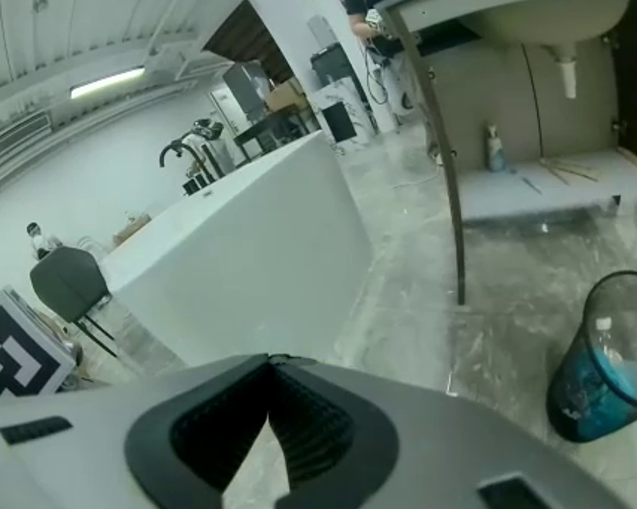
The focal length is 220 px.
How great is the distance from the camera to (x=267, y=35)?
2807 millimetres

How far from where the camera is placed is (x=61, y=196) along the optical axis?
1927 millimetres

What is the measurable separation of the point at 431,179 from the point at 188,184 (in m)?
1.434

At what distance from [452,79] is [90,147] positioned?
14.632ft

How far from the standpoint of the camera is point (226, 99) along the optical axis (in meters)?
3.986

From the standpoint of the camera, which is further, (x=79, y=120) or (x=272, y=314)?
(x=79, y=120)

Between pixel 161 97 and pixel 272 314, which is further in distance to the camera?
pixel 161 97

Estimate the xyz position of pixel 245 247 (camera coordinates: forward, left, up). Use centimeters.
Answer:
(42.9, 14.4, 1.4)

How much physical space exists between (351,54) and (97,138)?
13.010 feet

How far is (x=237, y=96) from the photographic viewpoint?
10.369ft

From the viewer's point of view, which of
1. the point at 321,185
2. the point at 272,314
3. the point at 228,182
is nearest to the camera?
the point at 272,314

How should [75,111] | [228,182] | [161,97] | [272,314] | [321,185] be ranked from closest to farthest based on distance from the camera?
[272,314] < [321,185] < [228,182] < [75,111] < [161,97]

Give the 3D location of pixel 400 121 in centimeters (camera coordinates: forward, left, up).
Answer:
(252.3, -106.1, 159.2)

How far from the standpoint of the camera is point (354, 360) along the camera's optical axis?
2.117 feet

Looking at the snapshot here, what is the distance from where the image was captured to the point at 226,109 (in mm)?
3994

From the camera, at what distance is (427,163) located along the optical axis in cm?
144.2

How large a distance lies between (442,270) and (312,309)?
47.8 centimetres

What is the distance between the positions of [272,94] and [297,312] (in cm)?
331.1

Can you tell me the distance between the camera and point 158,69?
249.8 cm

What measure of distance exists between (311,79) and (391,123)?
4.570ft

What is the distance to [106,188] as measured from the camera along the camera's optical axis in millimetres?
2481

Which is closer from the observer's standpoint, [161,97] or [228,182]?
[228,182]

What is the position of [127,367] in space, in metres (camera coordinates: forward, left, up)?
(0.964, 1.101, -0.713)
